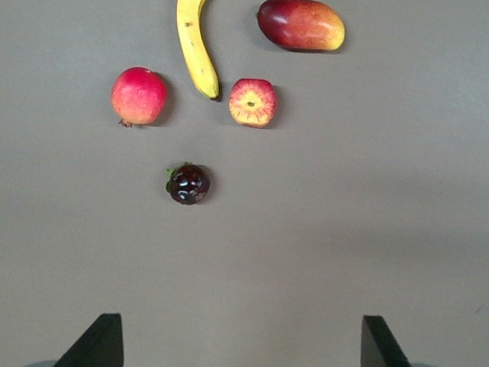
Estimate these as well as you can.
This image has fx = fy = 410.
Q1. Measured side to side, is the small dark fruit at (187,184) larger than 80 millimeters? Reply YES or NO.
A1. NO

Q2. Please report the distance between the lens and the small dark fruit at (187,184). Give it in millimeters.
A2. 588 millimeters or so.

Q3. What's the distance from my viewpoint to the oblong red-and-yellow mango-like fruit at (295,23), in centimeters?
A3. Depth: 53.7 centimeters.

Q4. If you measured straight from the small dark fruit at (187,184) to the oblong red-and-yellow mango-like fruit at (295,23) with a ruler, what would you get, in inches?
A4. Best guess: 10.5 inches.

